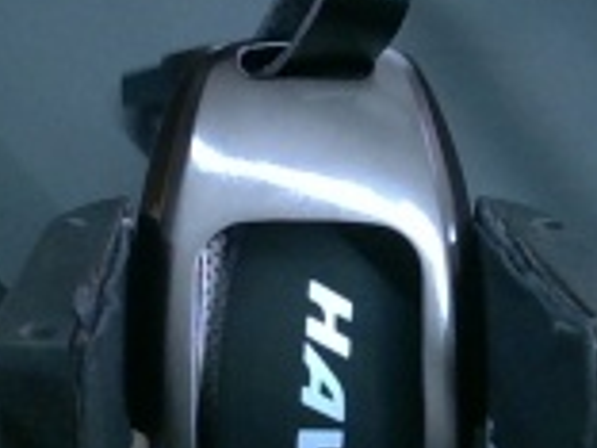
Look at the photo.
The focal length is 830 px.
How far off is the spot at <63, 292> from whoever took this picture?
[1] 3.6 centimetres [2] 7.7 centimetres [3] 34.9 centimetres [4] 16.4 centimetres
2

